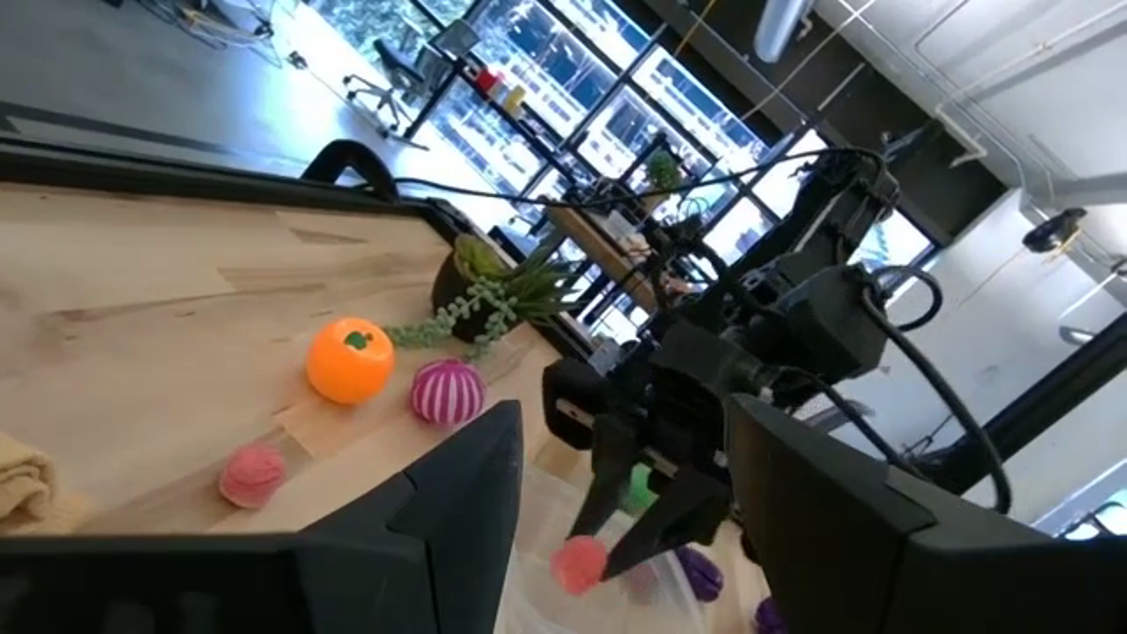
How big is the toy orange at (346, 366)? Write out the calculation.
Real span ≈ 5.3 cm
Endpoints: (331, 398), (369, 322)
Span in pixels = √((369 − 331)² + (398 − 322)²) = 85 px
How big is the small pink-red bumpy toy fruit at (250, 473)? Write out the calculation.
Real span ≈ 2.5 cm
Endpoints: (231, 458), (274, 493)
Span in pixels = √((274 − 231)² + (493 − 458)²) = 55 px
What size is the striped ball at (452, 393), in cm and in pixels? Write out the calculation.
Real span ≈ 5.2 cm
Endpoints: (411, 393), (483, 393)
Span in pixels = 483 − 411 = 72 px
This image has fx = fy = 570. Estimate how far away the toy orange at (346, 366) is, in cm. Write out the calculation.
Depth = focal length × real span ÷ span in pixels = 570 × 5.3 ÷ 85 = 35.5 cm
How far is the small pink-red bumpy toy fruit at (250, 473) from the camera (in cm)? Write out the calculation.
Depth = focal length × real span ÷ span in pixels = 570 × 2.5 ÷ 55 = 25.9 cm
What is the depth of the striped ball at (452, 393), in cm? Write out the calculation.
Depth = focal length × real span ÷ span in pixels = 570 × 5.2 ÷ 72 = 41.2 cm
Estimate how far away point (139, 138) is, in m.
2.235
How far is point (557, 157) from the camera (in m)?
4.148
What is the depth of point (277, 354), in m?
0.364
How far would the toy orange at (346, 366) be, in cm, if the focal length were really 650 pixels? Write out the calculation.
Depth = focal length × real span ÷ span in pixels = 650 × 5.3 ÷ 85 = 40.5 cm
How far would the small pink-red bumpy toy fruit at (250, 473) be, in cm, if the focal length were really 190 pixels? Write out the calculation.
Depth = focal length × real span ÷ span in pixels = 190 × 2.5 ÷ 55 = 8.6 cm
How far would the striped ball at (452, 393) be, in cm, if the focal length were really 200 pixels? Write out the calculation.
Depth = focal length × real span ÷ span in pixels = 200 × 5.2 ÷ 72 = 14.4 cm
